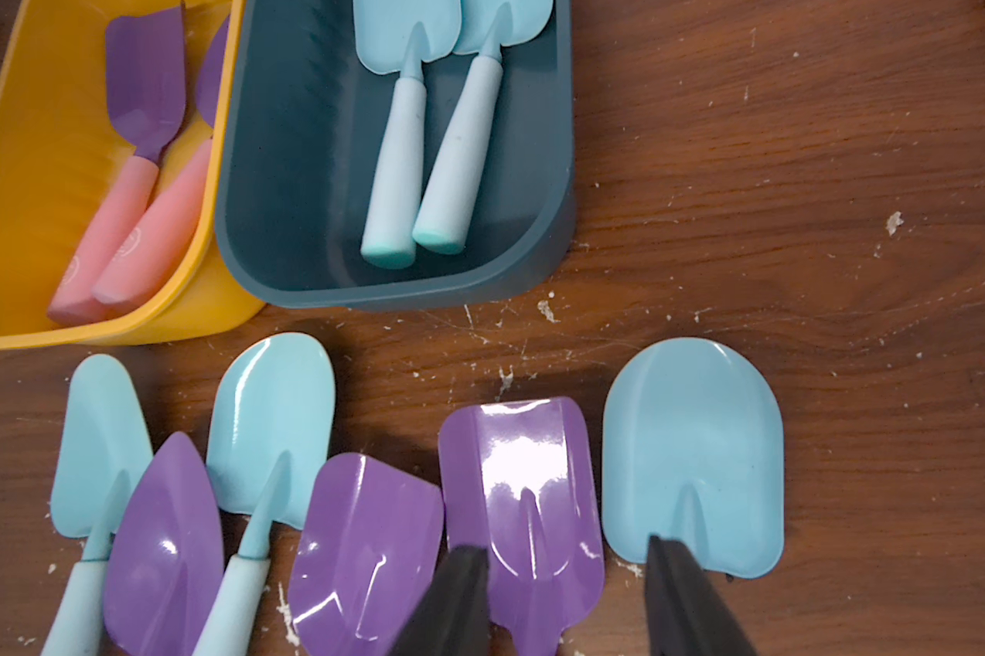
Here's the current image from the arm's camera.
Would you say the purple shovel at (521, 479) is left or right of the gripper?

Left

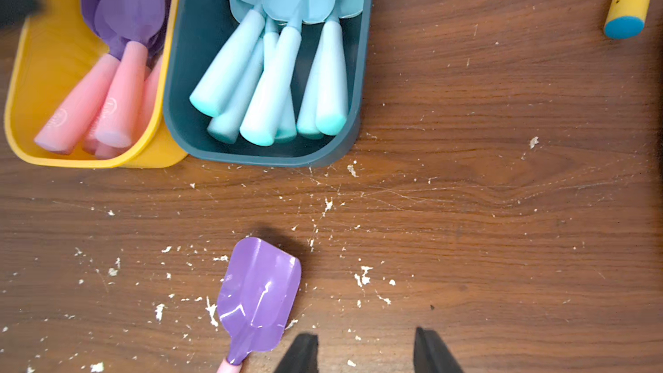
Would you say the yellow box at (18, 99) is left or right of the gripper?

Left

